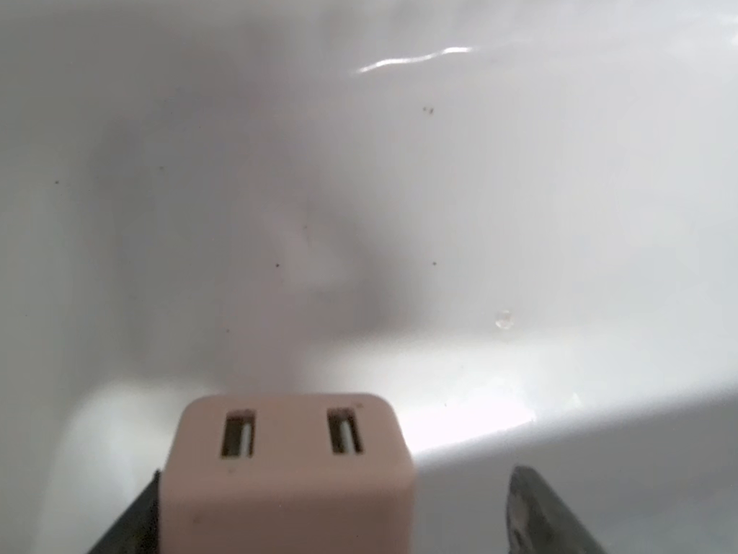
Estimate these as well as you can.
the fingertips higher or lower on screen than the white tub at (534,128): Lower.
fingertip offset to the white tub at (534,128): Right: 5 cm, up: 6 cm and forward: 5 cm.
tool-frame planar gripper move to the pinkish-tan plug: Left: 1 cm and up: 3 cm.
